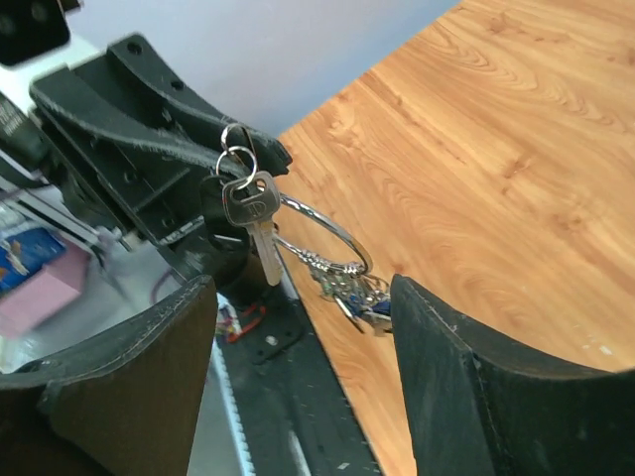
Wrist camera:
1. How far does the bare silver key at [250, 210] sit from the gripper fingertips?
51 mm.
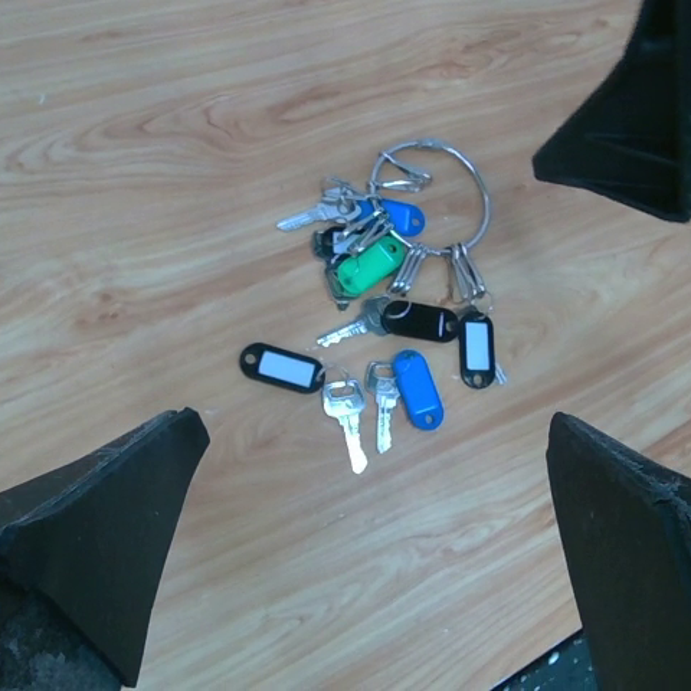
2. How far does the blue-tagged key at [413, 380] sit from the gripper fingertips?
215 mm.
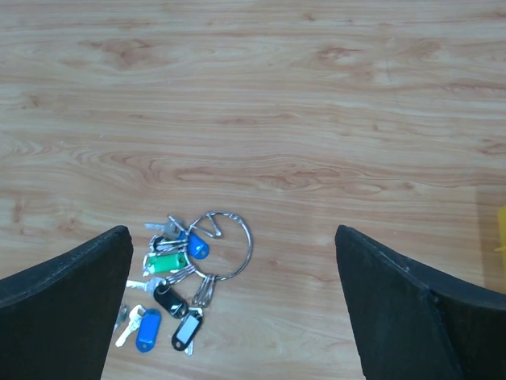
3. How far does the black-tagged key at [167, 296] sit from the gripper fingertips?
291 mm.
